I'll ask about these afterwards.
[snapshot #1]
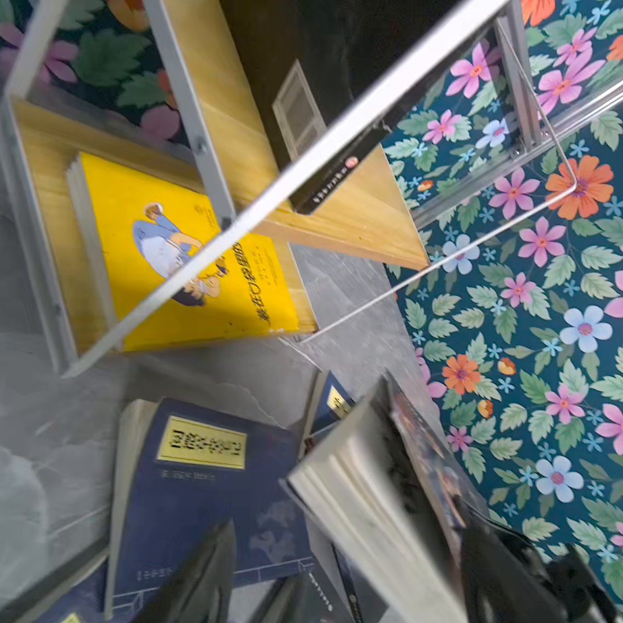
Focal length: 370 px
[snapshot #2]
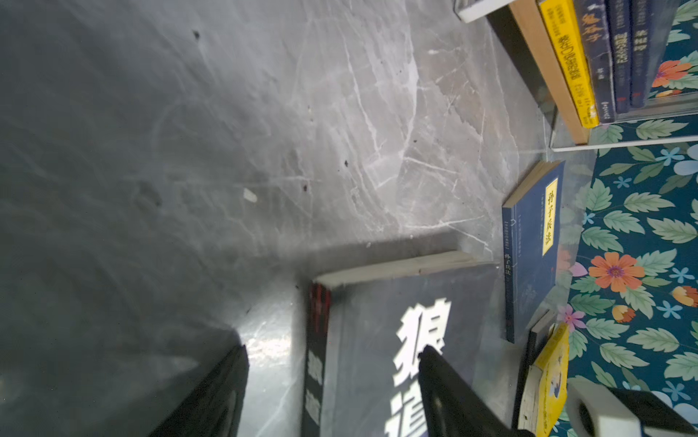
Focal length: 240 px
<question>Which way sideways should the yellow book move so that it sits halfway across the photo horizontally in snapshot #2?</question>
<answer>Left</answer>
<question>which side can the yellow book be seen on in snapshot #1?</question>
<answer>Left</answer>
